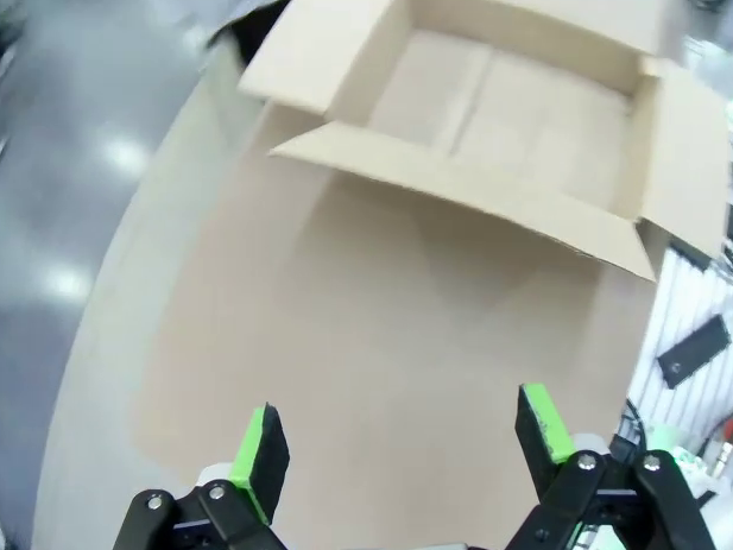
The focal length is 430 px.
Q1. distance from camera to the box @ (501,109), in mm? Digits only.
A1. 542

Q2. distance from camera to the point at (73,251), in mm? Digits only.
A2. 1375

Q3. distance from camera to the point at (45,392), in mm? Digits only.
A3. 1307

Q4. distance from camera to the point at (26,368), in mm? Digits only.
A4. 1336

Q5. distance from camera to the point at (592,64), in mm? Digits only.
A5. 503

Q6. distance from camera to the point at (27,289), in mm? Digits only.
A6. 1373

